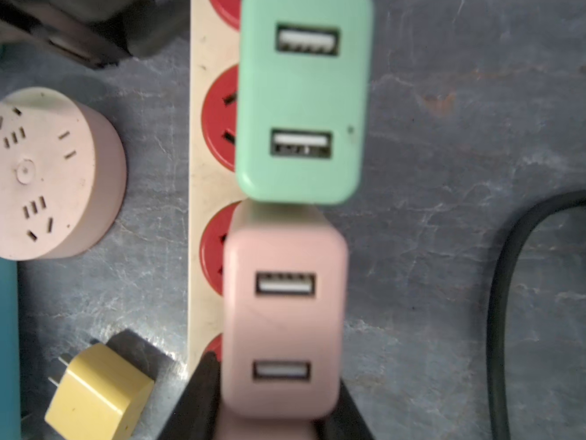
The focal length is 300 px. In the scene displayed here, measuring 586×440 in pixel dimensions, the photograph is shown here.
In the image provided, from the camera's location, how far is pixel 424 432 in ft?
0.550

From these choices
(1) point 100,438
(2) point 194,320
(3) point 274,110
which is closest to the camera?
(3) point 274,110

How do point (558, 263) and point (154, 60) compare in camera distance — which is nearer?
point (558, 263)

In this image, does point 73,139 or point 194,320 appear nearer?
point 194,320

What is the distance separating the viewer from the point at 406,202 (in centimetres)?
17.2

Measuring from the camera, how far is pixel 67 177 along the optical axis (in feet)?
0.521

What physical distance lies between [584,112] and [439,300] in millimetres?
117

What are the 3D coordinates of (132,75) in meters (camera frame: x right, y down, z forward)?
(-0.113, -0.094, 0.190)

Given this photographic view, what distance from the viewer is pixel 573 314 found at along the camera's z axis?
164mm

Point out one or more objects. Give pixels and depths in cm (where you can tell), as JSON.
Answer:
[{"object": "pink plug", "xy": [284, 311]}, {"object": "power strip", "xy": [200, 193], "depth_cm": 9.8}]

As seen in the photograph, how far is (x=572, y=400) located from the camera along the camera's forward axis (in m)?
0.163

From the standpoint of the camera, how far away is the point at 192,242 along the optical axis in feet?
0.329

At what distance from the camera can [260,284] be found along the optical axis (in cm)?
6.2

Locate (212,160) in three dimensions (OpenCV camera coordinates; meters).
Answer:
(-0.027, -0.019, 0.096)

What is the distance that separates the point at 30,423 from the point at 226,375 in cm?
22.5

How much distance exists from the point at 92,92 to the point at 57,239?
10.2 centimetres

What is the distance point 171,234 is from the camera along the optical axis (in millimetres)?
184

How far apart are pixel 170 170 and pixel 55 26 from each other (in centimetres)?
10.5
